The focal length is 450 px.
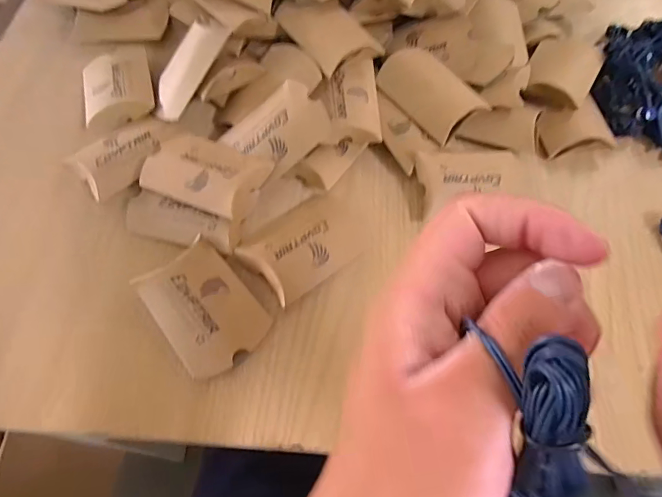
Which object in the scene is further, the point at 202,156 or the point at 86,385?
the point at 202,156

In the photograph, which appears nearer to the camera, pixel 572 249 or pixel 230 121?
pixel 572 249

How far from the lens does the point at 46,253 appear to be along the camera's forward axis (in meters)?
0.32

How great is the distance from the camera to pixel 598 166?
37.1cm

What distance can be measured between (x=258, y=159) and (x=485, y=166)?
0.17m

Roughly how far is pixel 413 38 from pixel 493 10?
7.9 centimetres

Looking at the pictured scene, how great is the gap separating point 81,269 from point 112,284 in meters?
0.03

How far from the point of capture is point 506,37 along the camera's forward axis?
39.3 centimetres

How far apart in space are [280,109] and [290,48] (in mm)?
63

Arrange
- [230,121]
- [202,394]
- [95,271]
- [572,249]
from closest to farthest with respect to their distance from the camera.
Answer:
[572,249], [202,394], [95,271], [230,121]

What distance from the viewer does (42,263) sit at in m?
0.32

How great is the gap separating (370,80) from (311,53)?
0.05 metres

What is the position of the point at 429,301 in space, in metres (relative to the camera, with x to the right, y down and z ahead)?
(0.029, 0.016, 0.135)

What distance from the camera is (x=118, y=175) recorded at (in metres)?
0.34

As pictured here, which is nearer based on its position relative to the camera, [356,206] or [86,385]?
[86,385]

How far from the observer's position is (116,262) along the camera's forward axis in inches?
12.62

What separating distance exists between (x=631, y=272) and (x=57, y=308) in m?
0.41

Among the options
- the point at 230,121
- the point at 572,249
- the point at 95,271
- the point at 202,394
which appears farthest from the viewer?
the point at 230,121

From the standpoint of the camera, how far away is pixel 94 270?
320mm

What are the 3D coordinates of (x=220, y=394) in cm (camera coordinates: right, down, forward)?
(-6.8, 9.0, 27.5)

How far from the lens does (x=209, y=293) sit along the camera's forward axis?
291mm

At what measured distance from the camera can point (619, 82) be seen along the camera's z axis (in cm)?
39.5

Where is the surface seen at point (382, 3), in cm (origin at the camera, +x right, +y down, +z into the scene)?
(4.4, -21.0, 38.3)
